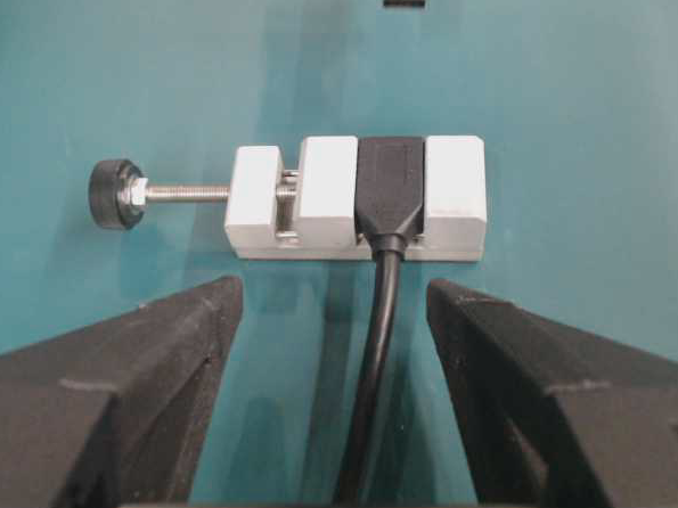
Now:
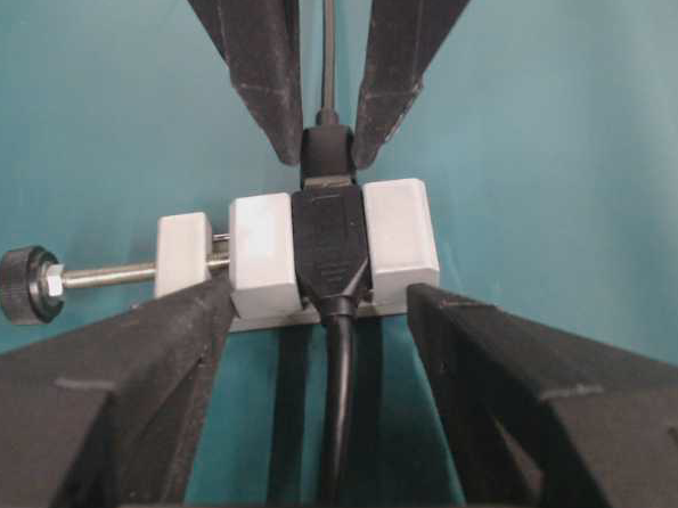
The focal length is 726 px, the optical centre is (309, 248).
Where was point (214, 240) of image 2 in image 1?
[284, 174]
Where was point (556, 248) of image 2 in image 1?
[598, 189]
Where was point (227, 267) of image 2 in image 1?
[293, 198]
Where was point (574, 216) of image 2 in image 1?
[615, 161]
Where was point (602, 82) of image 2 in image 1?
[641, 39]
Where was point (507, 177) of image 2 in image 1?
[552, 124]
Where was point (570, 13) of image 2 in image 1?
out of view
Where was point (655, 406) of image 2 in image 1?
on the gripper
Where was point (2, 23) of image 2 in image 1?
out of view
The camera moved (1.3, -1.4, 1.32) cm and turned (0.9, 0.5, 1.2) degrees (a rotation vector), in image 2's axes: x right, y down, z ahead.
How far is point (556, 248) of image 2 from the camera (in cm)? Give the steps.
In image 1: (598, 189)
Lens distortion: small
Without the rotation = (598, 189) rotated by (-0.9, -0.5, -1.2) degrees = (589, 195)
Parallax in y = 195 - 248 = -53 px
Pixels from centre = 195 - 248 = -53 px
Depth = (focal length * move down - pixels from centre * move ahead) / parallax = (726 * (-1.4) - (-53) * 1.32) / (-53) = (-1016.4 - (-69.96)) / (-53) = -946.44 / (-53) = 17.9 cm
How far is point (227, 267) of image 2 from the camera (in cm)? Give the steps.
In image 1: (293, 198)
Lens distortion: small
Without the rotation = (293, 198) rotated by (-0.9, -0.5, -1.2) degrees = (286, 210)
Parallax in x = 286 - 227 = 59 px
Pixels from centre = 286 - 309 = -23 px
Depth = (focal length * move right - pixels from centre * move ahead) / parallax = (726 * 1.3 - (-23) * 1.32) / 59 = (943.8 - (-30.36)) / 59 = 974.16 / 59 = 16.5 cm
